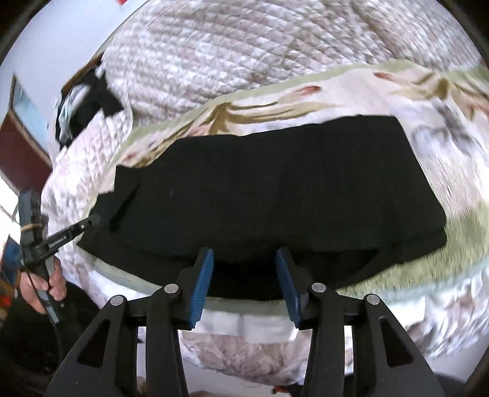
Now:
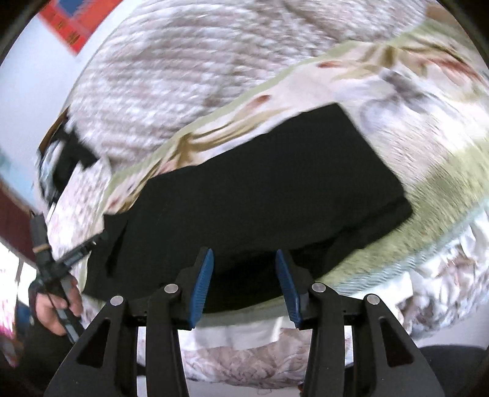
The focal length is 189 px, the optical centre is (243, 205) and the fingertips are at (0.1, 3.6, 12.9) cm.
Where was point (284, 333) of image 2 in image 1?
[301, 333]
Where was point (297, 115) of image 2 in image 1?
[353, 116]
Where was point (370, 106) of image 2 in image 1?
[422, 131]
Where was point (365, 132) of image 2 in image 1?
[416, 153]
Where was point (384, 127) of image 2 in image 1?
[432, 155]
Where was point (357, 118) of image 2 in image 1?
[410, 138]
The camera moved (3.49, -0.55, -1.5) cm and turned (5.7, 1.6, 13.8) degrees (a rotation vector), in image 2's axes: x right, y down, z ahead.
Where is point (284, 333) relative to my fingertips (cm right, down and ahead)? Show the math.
In image 1: (301, 333)
Lens distortion: too large to triangulate
Depth ≈ 13.0 cm
Right of the camera ≈ 3.5 cm
Down from the camera ≈ 10.8 cm
Offset = (right, down, depth) - fingertips = (3.5, 10.8, 13.0) - (0.1, 3.6, 12.9) = (3.4, 7.2, 0.1) cm
Between the fingers? no
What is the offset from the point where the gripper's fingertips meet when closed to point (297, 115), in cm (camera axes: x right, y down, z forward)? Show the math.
In image 1: (353, 116)
Lens distortion: too large to triangulate
Depth ≈ 20.0 cm
Right of the camera ≈ 6.5 cm
Down from the camera ≈ -10.7 cm
Offset = (right, down, depth) - fingertips = (6.5, -10.7, 20.0) - (0.1, 3.6, 12.9) = (6.4, -14.3, 7.1) cm
Between the fingers? no
